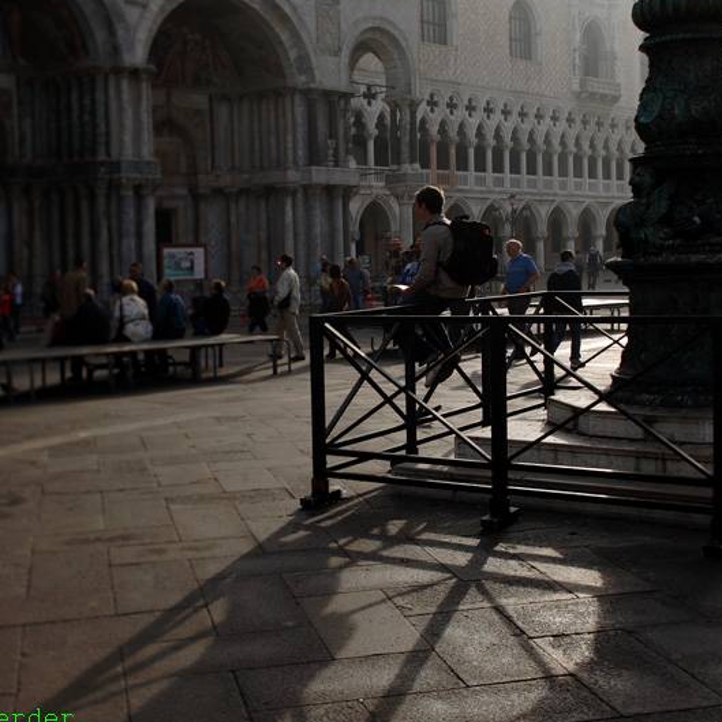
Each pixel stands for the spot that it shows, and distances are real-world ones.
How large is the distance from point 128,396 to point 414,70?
19.4 metres

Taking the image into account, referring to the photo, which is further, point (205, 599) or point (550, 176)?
point (550, 176)

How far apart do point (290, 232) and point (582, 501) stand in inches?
866

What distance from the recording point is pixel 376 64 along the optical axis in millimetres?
37080

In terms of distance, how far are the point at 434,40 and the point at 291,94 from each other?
50.0 ft

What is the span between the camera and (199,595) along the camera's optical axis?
4.69 m

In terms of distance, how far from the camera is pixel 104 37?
22893 mm

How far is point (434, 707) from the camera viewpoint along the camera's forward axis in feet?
11.4

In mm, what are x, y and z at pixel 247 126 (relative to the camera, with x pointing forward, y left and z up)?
(27555, 2713, 5632)

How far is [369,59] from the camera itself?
120 feet

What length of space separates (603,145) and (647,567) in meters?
46.6

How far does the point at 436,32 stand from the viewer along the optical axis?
1599 inches

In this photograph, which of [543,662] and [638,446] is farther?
[638,446]

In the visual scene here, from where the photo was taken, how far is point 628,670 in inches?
144

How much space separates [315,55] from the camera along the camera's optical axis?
26.9 meters

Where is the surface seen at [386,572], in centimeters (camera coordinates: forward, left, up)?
(492, -11, -90)

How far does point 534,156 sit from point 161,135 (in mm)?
20861

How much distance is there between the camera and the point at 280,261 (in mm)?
16435

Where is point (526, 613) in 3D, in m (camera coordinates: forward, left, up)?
(4.29, -0.61, -0.94)

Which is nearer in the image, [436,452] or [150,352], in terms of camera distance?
[436,452]

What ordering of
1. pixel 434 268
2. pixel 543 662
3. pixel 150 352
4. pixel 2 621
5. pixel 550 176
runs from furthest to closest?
1. pixel 550 176
2. pixel 150 352
3. pixel 434 268
4. pixel 2 621
5. pixel 543 662

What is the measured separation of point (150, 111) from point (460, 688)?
22684 millimetres

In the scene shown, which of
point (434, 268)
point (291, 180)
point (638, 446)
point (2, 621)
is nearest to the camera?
point (2, 621)
